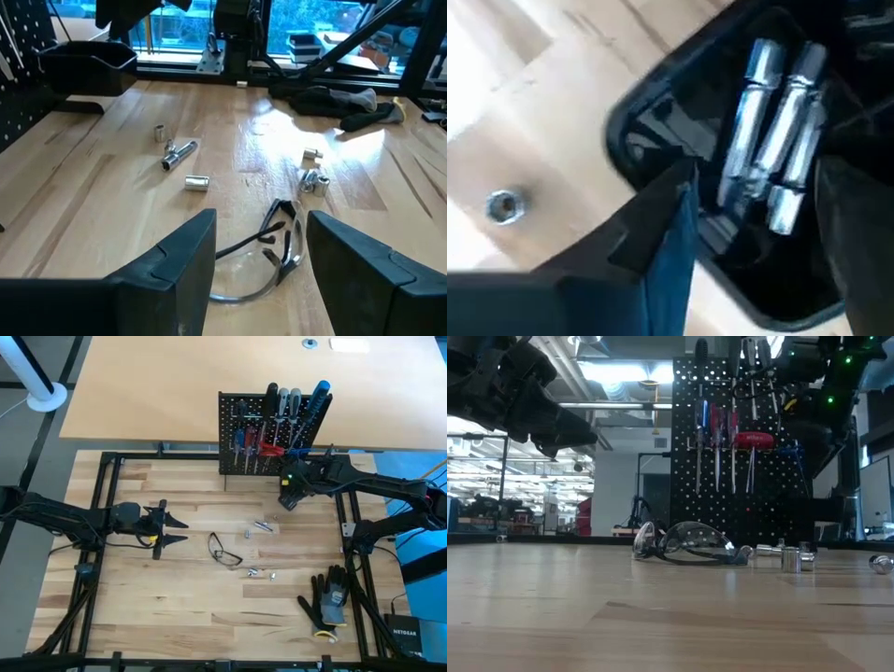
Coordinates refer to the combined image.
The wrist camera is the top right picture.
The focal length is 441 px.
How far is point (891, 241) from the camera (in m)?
0.067
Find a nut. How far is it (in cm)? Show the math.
Location: (505, 203)
Endpoints: (487, 207), (526, 207)
Apparent size = 526 - 487 = 39 px
Physical size: about 1.7 cm
Distance = focal length * physical size / apparent size = 441 * 1.7 / 39 = 19.2 cm
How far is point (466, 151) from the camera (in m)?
0.214
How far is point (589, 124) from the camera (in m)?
0.229
